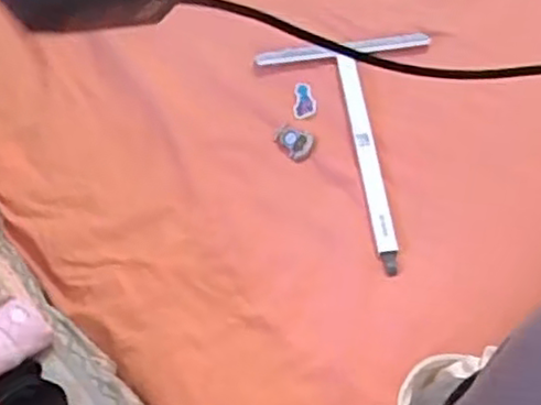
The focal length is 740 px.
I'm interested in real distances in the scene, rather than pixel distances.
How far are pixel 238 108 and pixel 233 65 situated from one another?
0.07 metres

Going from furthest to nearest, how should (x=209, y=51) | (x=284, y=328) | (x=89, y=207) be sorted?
(x=209, y=51), (x=89, y=207), (x=284, y=328)

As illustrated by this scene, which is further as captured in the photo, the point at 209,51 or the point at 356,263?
the point at 209,51

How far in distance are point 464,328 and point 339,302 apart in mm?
157

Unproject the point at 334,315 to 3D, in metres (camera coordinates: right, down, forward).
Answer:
(0.081, 0.143, 0.943)

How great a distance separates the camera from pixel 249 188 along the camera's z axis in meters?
1.05

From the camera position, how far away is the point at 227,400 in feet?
2.89

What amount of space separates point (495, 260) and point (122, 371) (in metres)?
0.49

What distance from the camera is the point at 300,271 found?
3.201 feet

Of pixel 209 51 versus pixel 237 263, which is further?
pixel 209 51

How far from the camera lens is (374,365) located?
898mm

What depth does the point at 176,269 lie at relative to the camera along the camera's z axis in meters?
0.99

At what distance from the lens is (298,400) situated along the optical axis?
87.6cm

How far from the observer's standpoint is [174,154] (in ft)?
3.69

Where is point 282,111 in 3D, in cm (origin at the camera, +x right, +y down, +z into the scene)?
(1.8, -13.8, 113.1)

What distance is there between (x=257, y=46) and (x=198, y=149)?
19.4cm

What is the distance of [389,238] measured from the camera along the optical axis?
3.207ft

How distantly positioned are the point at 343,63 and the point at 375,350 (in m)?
0.45

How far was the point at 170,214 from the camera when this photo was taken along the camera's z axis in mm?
1043

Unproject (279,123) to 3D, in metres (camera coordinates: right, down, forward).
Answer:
(0.013, -0.119, 1.117)

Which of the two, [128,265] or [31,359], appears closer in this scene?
[31,359]

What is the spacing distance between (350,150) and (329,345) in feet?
0.97

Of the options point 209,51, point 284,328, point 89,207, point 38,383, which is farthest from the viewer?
point 209,51
